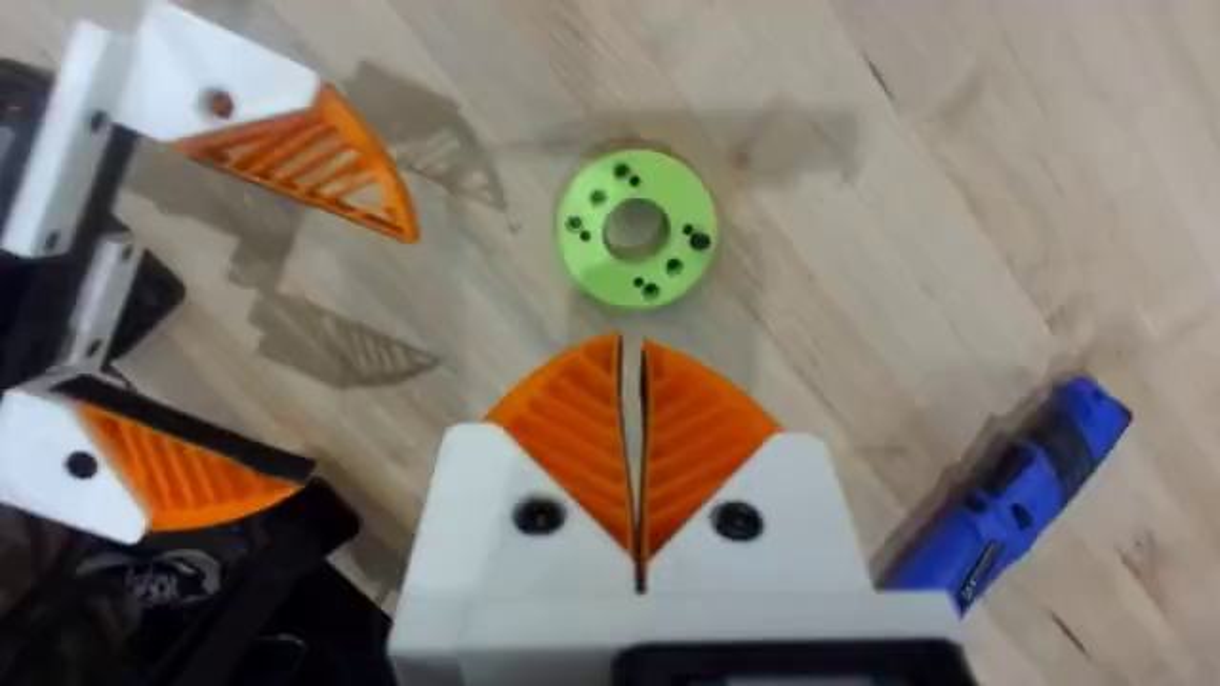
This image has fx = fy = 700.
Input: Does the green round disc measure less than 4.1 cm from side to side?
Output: No
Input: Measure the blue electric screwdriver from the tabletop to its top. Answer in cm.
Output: Approximately 4.2 cm
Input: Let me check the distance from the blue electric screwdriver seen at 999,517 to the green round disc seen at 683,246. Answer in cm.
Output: Approximately 25.2 cm
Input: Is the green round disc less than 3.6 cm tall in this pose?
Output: Yes
